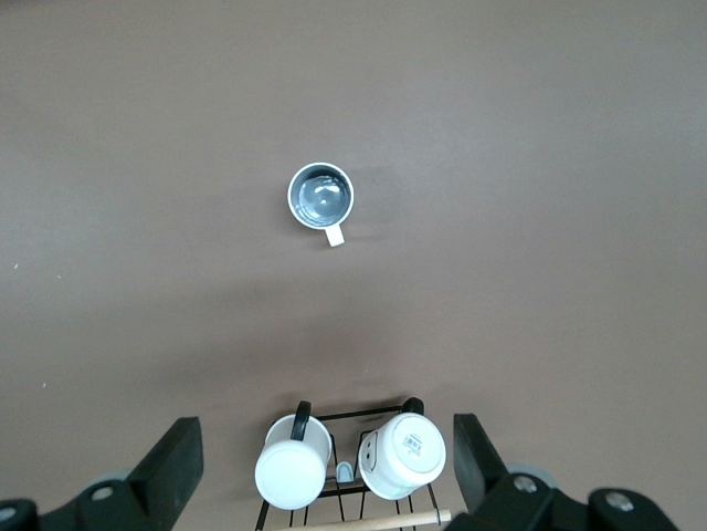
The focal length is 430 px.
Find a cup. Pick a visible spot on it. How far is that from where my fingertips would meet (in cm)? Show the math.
Where the fingertips would meet: pixel (328, 423), depth ~ 16.4 cm
Cup: pixel (291, 469), depth ~ 51.5 cm
Forward = object depth - fingertip depth = 51.5 - 16.4 = 35.1 cm
Right of the fingertips ~ -6.8 cm
Down from the fingertips ~ 18.5 cm
Distance = sqrt(forward**2 + right**2 + down**2) = sqrt(35.1**2 + (-6.8)**2 + 18.5**2) = 40.3 cm
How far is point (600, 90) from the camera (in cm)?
61.3
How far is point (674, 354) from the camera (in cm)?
66.7
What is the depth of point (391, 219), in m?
0.63
